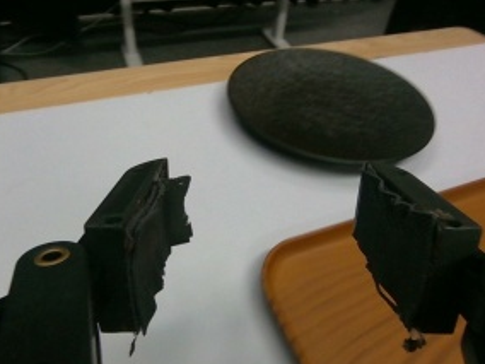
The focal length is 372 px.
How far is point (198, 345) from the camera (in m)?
0.215
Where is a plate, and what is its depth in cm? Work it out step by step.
Pixel: (330, 107)
Edges: (228, 94), (435, 119)
Size in pixels = √((435 - 228)² + (119 - 94)²) = 209 px
Real size ≈ 20.5 cm
Depth = focal length · real size / size in pixels = 372 · 20.5 / 209 = 36.5 cm
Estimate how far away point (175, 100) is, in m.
0.395
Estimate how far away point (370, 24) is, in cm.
213.4
